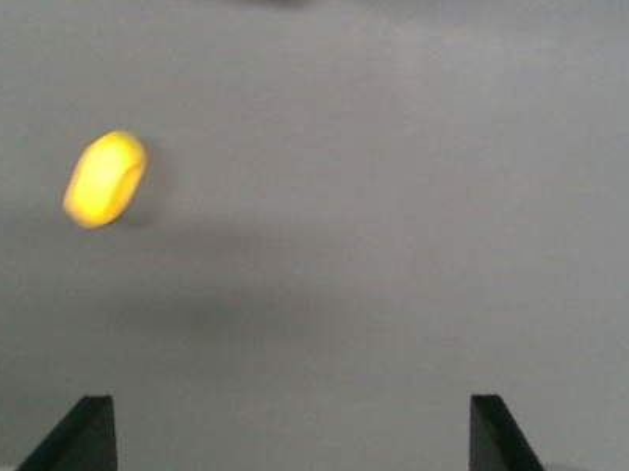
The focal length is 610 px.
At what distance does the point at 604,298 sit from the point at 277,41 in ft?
1.311

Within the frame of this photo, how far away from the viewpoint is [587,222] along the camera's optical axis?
1.869 feet

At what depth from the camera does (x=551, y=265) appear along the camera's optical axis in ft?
1.900

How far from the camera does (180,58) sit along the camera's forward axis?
0.511 metres

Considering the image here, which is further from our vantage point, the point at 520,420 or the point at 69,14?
the point at 520,420

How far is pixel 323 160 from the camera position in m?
0.541

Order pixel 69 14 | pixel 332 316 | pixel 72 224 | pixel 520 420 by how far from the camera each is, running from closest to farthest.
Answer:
pixel 69 14 < pixel 72 224 < pixel 332 316 < pixel 520 420

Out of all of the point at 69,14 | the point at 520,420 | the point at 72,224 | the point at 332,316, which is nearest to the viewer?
the point at 69,14

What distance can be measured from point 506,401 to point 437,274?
157mm

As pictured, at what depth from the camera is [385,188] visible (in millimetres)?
550

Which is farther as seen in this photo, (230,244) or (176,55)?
(230,244)

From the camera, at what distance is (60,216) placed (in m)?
0.543

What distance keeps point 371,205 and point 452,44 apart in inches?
6.31

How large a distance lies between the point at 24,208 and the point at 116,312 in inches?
4.90

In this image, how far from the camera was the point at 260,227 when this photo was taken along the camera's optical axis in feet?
1.819

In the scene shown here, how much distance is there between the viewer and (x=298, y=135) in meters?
0.534

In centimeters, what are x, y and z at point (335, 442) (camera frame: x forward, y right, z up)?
(61.8, 2.2, -20.7)

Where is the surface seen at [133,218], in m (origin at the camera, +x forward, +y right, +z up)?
(0.547, -0.163, 0.016)

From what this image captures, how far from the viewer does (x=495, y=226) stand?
1.856 ft

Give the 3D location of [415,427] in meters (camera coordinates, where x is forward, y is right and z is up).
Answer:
(0.619, 0.102, -0.194)

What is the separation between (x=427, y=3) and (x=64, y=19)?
309mm

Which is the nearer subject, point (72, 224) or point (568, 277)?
point (72, 224)

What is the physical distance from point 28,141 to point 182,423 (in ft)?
0.992
